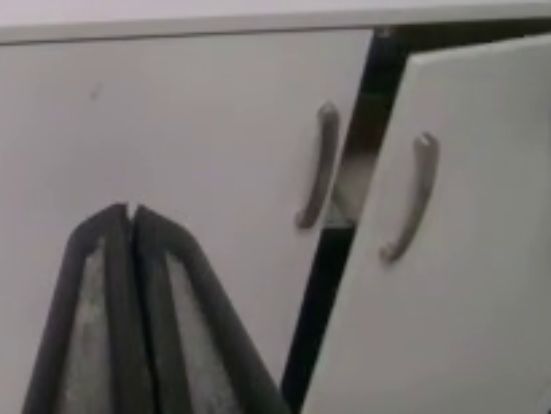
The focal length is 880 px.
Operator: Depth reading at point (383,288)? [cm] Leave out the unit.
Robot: 67.5
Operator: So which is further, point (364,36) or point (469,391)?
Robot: point (469,391)
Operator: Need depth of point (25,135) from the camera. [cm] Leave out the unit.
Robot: 49.1
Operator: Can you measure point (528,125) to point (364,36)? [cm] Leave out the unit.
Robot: 14.0
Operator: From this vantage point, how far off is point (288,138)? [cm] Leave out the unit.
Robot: 56.4
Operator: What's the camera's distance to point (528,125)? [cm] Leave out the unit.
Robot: 61.4
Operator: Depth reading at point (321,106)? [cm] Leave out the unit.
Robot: 55.7
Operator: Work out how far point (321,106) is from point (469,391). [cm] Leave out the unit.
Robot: 35.0
